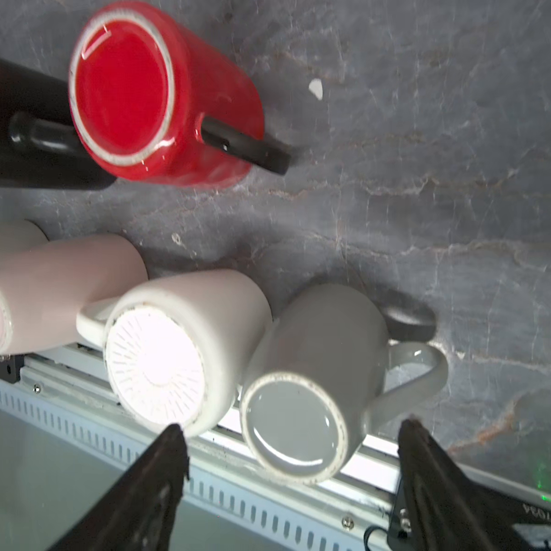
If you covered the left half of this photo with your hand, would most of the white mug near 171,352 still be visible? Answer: No.
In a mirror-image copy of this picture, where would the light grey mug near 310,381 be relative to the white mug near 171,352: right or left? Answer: Left.
